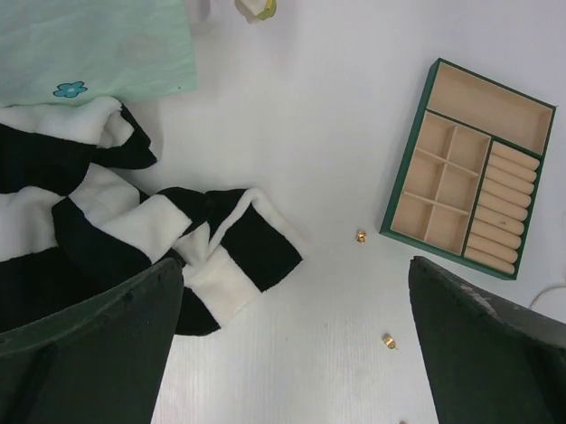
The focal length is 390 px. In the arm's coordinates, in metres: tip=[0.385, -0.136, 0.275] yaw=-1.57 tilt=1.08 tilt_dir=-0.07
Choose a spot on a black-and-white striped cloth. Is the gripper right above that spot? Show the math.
Black-and-white striped cloth: pixel (35, 230)
Where the gripper would land: (264, 283)
Error right in the image ≈ -0.184 m
Error up in the image ≈ 0.041 m
Image right, in the arm's axes = (cos(yaw), sin(yaw)) = (cos(-1.57), sin(-1.57)) = (0.001, -1.000)
Image up, in the arm's axes = (-sin(yaw), cos(yaw)) = (1.000, 0.001)
Move = error right × image right + error up × image up = -0.184 × (0.001, -1.000) + 0.041 × (1.000, 0.001) = (0.041, 0.184) m
Target = tip + move = (0.385, -0.136) + (0.041, 0.184) = (0.426, 0.048) m
Distance to move = √(0.041² + 0.184²) = 0.189 m
Lined up (within 0.02 m)? 0.189 ≥ 0.02, so no
